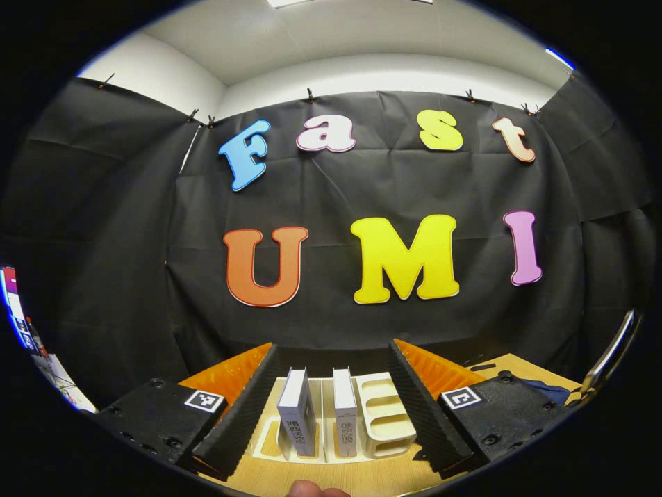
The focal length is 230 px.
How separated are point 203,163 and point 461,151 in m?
1.018

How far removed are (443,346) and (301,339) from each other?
0.452 meters

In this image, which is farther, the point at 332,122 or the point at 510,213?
the point at 332,122

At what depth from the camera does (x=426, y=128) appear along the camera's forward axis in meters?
0.666

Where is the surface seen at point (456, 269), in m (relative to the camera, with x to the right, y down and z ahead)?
(0.383, 0.071, 0.591)

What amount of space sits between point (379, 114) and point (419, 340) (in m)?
0.949

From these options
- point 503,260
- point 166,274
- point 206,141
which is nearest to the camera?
point 503,260

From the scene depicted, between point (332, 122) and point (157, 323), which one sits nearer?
point (157, 323)

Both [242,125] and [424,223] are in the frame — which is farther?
[242,125]

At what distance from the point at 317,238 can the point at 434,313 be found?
442mm

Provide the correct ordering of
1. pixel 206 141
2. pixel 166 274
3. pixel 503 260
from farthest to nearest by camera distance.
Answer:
pixel 206 141 > pixel 166 274 > pixel 503 260

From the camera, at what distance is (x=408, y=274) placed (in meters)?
0.612

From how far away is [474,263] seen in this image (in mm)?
574

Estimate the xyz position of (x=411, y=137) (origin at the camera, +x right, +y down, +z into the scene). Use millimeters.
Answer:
(294, -465, 675)

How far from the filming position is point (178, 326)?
2.097 ft

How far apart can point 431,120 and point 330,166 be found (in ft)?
1.561

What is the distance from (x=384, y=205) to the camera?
65.1 cm

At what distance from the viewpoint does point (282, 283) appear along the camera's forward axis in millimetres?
654

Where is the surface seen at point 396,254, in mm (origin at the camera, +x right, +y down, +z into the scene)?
(190, 20, 621)

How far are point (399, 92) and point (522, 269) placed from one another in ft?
3.102

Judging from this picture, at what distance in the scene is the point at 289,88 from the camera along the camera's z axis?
0.888 metres

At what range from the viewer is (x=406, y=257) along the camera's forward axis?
2.025ft

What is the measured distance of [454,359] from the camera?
56.7cm
